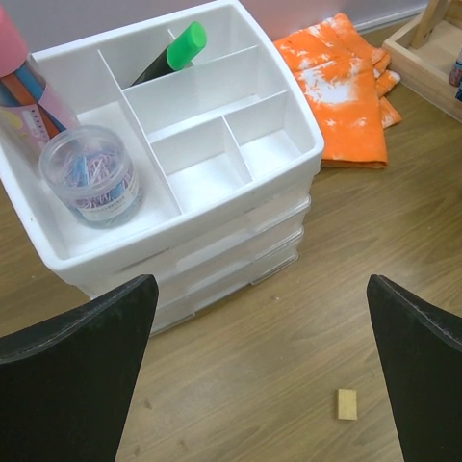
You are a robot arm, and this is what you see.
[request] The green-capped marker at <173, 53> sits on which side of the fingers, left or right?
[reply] left
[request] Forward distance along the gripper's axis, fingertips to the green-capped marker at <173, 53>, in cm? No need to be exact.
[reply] 22
